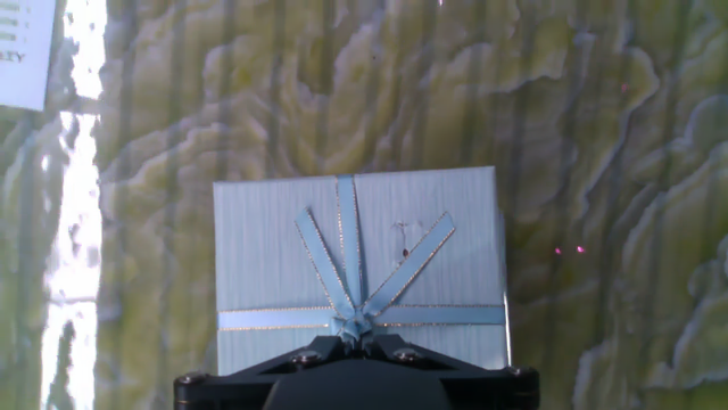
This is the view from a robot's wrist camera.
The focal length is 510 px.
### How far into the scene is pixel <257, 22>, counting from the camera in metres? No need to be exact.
0.31 m

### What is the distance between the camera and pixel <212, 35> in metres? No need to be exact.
0.31 m

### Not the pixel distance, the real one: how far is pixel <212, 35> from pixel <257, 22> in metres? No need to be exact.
0.03 m

